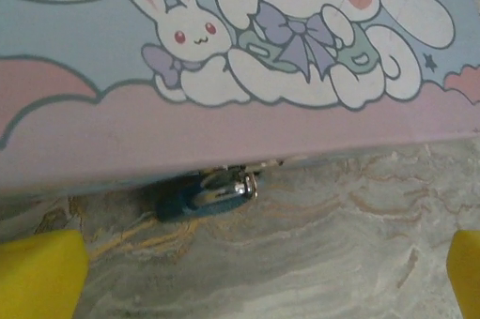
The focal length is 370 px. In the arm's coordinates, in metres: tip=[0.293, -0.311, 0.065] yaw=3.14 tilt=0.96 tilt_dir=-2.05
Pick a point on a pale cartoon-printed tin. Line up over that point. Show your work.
Pale cartoon-printed tin: pixel (238, 28)
Spot straight below the gripper: (195, 252)
Gap right in the image ≈ -0.025 m (as if seen from straight overhead; perspective puts the point's pixel right of the landing spot)
Gap up in the image ≈ 0.041 m
Image right, in the arm's axes = (cos(yaw), sin(yaw)) = (cos(3.14), sin(3.14)) = (-1.000, 0.002)
Image up, in the arm's axes = (-sin(yaw), cos(yaw)) = (-0.002, -1.000)
Move = gap right × image right + gap up × image up = -0.025 × (-1.000, 0.002) + 0.041 × (-0.002, -1.000) = (0.025, -0.041) m
Target = tip + move = (0.293, -0.311) + (0.025, -0.041) = (0.318, -0.352) m
Length of the move = √(0.025² + (-0.041)²) = 0.048 m
Lined up before the move (within 0.02 m)? 0.048 ≥ 0.02, so no
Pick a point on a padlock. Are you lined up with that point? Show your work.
Padlock: pixel (202, 196)
Spot straight below the gripper: (195, 252)
Gap right in the image ≈ -0.013 m
Gap up in the image ≈ 0.015 m
Image right, in the arm's axes = (cos(yaw), sin(yaw)) = (cos(3.14), sin(3.14)) = (-1.000, 0.002)
Image up, in the arm's axes = (-sin(yaw), cos(yaw)) = (-0.002, -1.000)
Move = gap right × image right + gap up × image up = -0.013 × (-1.000, 0.002) + 0.015 × (-0.002, -1.000) = (0.013, -0.015) m
Target = tip + move = (0.293, -0.311) + (0.013, -0.015) = (0.306, -0.326) m
Length of the move = √(0.013² + (-0.015)²) = 0.01985 m
Lined up (within 0.02 m)? 0.01985 < 0.02, so yes
